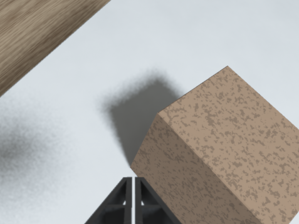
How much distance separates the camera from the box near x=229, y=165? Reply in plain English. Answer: The box near x=229, y=165 lies at roughly 215 mm from the camera.
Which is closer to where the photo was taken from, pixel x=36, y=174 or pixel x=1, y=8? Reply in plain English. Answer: Of pixel x=36, y=174 and pixel x=1, y=8, the lower depth value goes to pixel x=36, y=174.
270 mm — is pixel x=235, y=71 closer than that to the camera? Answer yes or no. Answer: No
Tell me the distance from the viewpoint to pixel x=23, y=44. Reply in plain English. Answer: By my estimate, pixel x=23, y=44 is 1343 mm from the camera.
